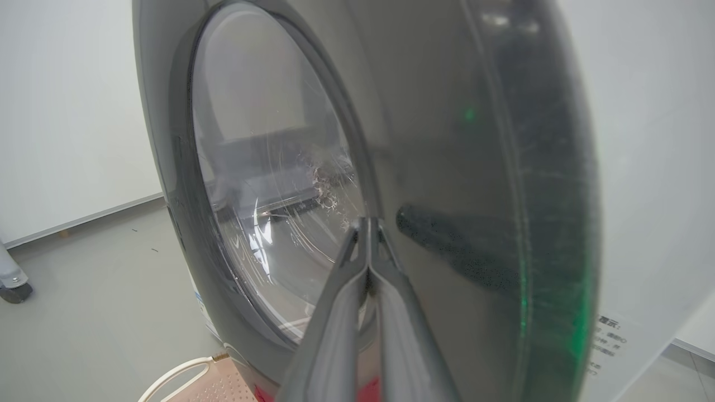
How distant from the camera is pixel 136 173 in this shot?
2.896ft

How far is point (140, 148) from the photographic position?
2.837 ft

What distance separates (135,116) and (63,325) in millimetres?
603

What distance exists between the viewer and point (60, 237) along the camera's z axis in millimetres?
877

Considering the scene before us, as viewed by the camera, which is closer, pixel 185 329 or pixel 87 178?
pixel 185 329

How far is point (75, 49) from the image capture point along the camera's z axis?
64.2 cm

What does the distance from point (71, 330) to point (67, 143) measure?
19.58 inches

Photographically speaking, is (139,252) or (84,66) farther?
(139,252)

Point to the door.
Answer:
[436,167]

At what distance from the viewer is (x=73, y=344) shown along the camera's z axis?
558 millimetres

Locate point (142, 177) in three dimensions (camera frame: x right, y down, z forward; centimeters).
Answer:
(-71.8, -13.8, 90.3)

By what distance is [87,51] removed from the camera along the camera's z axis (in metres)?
0.665

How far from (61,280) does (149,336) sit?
1.252 ft

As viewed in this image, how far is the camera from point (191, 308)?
0.673 metres

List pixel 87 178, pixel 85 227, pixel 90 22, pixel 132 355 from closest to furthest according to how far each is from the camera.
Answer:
pixel 132 355 < pixel 90 22 < pixel 87 178 < pixel 85 227

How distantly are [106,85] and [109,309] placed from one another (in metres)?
0.604

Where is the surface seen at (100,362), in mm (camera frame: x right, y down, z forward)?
(-526, 295, 533)

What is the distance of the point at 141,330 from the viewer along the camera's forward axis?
0.607m
